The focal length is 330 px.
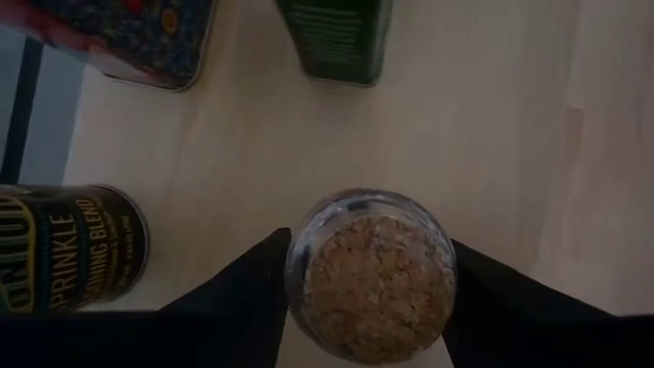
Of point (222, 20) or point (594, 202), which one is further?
point (594, 202)

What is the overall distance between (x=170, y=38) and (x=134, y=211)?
0.205ft

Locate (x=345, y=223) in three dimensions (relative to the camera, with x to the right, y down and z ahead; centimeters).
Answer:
(0.3, 0.8, 7.0)

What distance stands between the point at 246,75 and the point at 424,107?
0.065 meters

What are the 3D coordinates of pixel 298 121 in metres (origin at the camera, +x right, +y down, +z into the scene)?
(-0.011, -0.024, 0.119)

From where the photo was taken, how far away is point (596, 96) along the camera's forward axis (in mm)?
250

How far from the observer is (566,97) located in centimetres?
11.2

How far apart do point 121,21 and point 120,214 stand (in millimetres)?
63

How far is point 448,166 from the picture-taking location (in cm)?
11.4

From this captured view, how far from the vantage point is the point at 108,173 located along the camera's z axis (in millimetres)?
125

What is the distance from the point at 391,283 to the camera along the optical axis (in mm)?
69

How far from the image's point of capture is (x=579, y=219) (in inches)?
9.77

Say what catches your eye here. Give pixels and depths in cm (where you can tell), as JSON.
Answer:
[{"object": "green tin", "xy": [337, 36], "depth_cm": 9.2}, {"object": "glass spice jar", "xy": [370, 276]}, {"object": "dark tin", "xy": [72, 257]}]

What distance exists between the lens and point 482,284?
0.071m

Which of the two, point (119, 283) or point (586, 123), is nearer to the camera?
point (119, 283)

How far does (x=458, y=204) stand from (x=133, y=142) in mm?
121

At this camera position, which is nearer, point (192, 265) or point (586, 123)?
point (192, 265)

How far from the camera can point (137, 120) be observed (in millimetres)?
124
